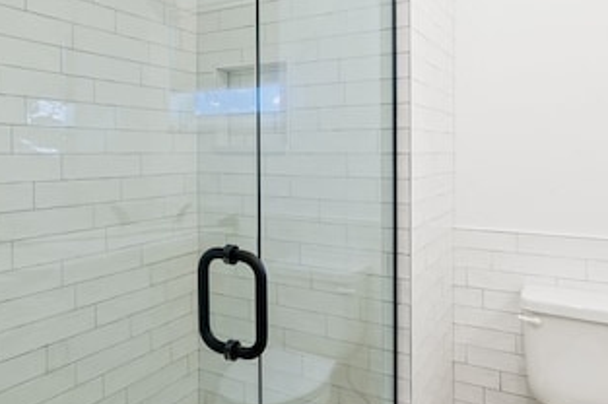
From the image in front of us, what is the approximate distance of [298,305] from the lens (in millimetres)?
1609

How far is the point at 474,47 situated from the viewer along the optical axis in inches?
89.0

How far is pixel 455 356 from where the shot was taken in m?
2.39

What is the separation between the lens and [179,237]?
5.60ft

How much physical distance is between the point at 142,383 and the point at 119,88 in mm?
913

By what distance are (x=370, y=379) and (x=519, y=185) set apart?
1.01 metres

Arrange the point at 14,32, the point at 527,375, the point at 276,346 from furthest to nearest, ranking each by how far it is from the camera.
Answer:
the point at 527,375, the point at 276,346, the point at 14,32

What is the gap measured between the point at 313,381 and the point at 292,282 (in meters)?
0.34

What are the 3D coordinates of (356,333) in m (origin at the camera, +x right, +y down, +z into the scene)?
(0.16, 0.42, 1.79)

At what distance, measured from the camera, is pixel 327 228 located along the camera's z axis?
170 cm

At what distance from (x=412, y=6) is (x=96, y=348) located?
1461 mm

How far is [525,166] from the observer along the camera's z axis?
223 cm

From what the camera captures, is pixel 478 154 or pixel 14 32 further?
pixel 478 154

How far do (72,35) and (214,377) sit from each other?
43.9 inches

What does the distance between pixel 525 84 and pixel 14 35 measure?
1.87m

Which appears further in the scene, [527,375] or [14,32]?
[527,375]

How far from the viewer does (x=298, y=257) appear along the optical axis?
1.60 meters

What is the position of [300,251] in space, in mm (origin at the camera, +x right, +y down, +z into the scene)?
(-20, 143, 1602)

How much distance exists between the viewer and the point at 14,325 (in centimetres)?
127

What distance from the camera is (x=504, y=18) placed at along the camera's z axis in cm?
220

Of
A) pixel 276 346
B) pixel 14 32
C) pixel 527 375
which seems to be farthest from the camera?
pixel 527 375

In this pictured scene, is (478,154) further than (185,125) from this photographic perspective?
Yes

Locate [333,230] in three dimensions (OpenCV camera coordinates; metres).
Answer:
(0.08, 0.08, 1.71)
